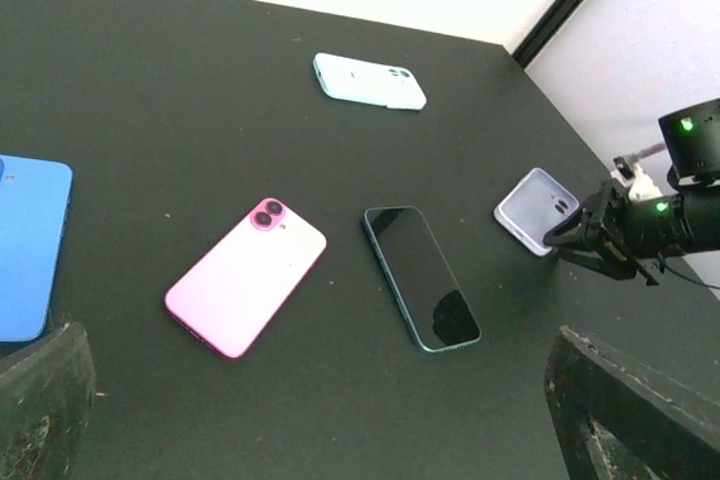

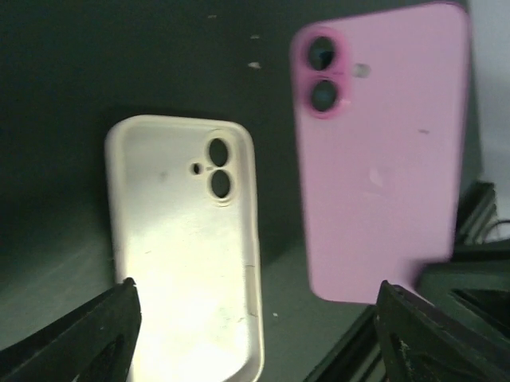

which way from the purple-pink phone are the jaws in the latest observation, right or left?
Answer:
left
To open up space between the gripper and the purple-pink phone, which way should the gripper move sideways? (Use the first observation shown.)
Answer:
right
